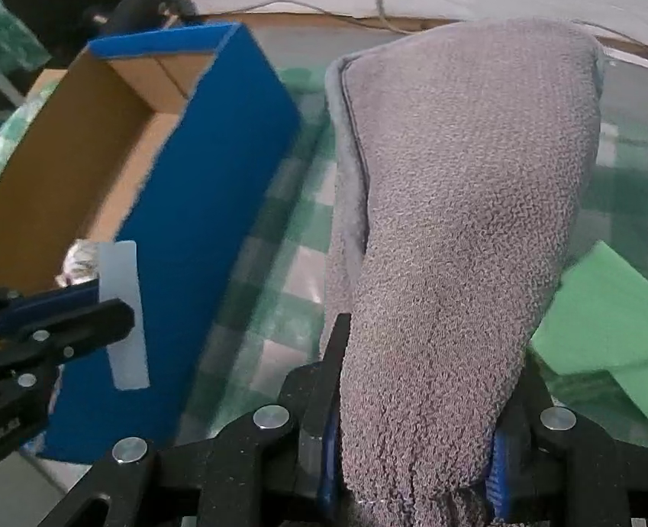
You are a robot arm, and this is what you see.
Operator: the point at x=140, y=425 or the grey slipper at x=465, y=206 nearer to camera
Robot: The grey slipper at x=465, y=206
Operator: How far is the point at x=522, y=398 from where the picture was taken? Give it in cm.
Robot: 8.5 cm
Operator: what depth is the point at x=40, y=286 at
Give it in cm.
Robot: 42.4 cm
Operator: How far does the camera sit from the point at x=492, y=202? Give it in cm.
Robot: 9.2 cm
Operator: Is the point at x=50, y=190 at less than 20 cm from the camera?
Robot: No
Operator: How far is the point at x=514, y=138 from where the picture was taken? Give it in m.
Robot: 0.096 m
